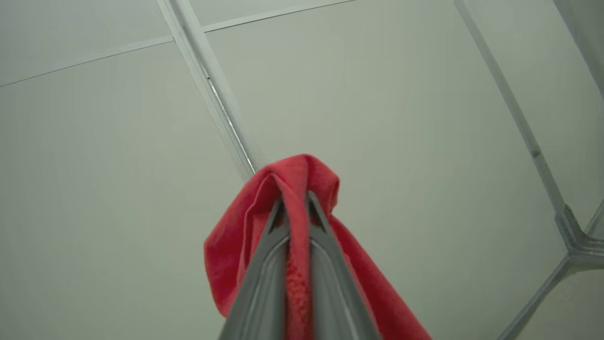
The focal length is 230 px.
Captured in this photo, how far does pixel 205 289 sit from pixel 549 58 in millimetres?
1283

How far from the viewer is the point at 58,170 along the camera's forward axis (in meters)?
0.42

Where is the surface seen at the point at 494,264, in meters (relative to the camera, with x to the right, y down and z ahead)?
(0.625, 0.269, 0.733)

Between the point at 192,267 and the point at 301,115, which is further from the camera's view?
the point at 301,115

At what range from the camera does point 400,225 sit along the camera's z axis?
25.52 inches

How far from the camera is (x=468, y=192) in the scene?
2.435ft

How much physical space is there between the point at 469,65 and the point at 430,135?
379mm

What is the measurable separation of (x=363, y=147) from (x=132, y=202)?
56.4cm

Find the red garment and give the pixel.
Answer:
[293, 172]

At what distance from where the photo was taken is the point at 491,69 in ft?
2.82

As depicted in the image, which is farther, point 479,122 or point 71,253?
point 479,122

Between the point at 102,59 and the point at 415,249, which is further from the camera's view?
the point at 415,249

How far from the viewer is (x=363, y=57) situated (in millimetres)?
701

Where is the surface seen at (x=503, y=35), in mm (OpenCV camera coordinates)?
(745, -543, 815)

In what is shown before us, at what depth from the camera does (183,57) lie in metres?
0.53

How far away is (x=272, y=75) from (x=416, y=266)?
0.65 meters

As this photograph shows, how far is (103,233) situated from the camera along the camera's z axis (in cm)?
43.4

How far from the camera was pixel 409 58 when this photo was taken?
757 mm
